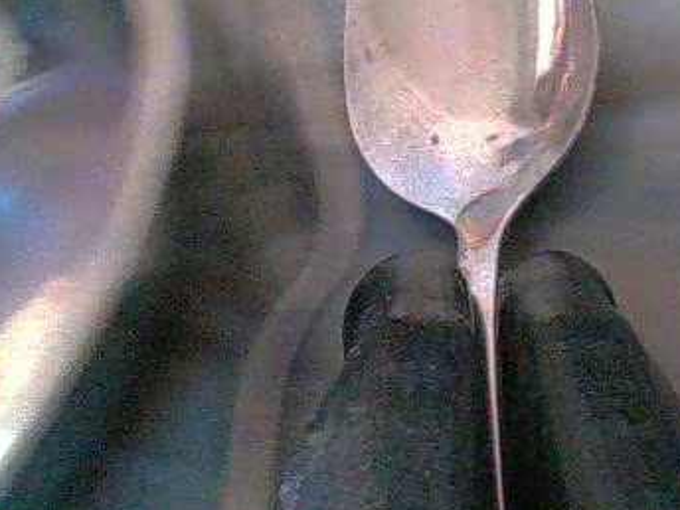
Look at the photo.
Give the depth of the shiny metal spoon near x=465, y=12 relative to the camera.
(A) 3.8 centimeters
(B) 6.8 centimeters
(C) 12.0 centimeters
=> C
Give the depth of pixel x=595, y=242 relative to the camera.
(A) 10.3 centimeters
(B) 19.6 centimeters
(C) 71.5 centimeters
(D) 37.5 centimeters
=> A
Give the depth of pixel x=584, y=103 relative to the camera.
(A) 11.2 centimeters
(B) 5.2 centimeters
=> A
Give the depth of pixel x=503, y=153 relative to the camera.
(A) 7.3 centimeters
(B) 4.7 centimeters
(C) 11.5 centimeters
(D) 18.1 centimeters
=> C
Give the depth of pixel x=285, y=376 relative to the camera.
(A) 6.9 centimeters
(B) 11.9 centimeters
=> B
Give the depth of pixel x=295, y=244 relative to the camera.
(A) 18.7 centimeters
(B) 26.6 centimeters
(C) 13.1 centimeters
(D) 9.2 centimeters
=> C
